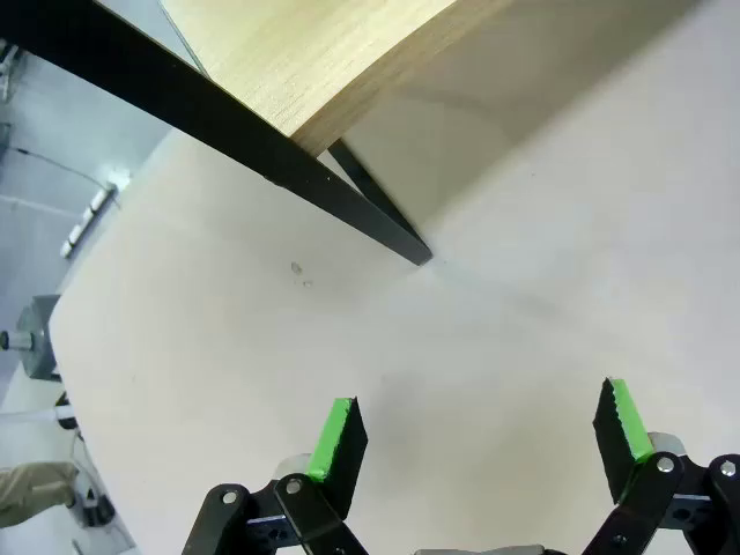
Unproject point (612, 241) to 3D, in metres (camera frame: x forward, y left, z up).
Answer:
(0.243, -0.167, 0.030)

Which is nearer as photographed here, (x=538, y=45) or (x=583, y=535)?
(x=583, y=535)

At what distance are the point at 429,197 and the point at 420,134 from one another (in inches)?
1.77

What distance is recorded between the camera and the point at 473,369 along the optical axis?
0.765ft

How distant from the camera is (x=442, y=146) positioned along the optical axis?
258 millimetres

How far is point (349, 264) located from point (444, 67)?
16.0 cm

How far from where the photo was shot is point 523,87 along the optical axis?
26.4cm

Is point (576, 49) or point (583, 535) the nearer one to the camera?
point (583, 535)

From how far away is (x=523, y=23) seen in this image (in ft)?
0.905

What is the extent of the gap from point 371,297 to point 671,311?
0.208m

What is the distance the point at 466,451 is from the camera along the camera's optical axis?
0.225 m

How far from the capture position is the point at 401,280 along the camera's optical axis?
0.244 metres

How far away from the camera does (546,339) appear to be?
0.235 metres

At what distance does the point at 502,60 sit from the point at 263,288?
0.775 feet

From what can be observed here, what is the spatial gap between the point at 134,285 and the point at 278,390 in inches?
4.58

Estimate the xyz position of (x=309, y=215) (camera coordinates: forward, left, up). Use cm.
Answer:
(25.0, 3.1, 4.3)

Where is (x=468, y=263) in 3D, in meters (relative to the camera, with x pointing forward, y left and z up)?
(0.244, -0.065, 0.014)

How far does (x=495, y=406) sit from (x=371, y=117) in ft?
0.651

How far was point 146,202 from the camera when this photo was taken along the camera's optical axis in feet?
0.852

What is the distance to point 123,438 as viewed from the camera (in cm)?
23.0
